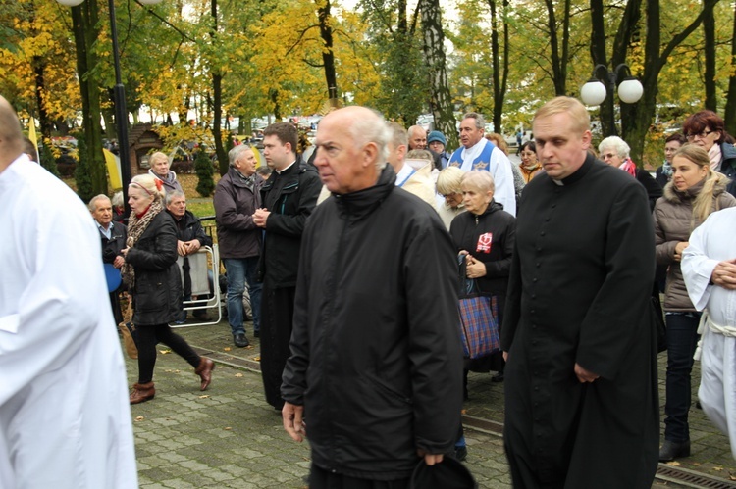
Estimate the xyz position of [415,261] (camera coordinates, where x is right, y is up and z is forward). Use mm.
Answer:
(181, -63, 3400)

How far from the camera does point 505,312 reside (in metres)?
4.52

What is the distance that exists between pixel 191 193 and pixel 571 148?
31.9 metres

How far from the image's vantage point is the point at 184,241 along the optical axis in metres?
10.7

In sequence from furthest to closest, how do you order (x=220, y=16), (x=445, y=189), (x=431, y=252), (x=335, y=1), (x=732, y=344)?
(x=220, y=16) → (x=335, y=1) → (x=445, y=189) → (x=732, y=344) → (x=431, y=252)

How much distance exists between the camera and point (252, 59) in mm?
20969

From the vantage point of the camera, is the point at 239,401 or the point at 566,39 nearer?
the point at 239,401

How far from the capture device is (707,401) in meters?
5.07

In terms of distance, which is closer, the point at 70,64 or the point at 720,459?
the point at 720,459

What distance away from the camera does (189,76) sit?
24531 millimetres

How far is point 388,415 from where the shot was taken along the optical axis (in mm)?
3391

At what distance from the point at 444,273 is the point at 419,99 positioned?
14.8 metres

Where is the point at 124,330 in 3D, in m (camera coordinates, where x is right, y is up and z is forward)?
(-2.35, -0.83, 8.61)

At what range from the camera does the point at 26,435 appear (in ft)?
10.3

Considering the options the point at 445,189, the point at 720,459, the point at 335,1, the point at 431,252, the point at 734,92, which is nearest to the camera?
the point at 431,252

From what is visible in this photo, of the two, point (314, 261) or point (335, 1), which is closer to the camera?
point (314, 261)

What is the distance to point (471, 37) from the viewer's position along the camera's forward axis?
31.0 metres

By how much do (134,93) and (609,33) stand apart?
958 inches

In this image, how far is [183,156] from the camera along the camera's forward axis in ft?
139

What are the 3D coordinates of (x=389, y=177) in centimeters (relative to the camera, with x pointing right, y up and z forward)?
(8, 27, 358)

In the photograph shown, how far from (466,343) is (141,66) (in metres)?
15.5

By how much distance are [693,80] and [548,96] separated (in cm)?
693

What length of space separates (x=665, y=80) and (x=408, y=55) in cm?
1587
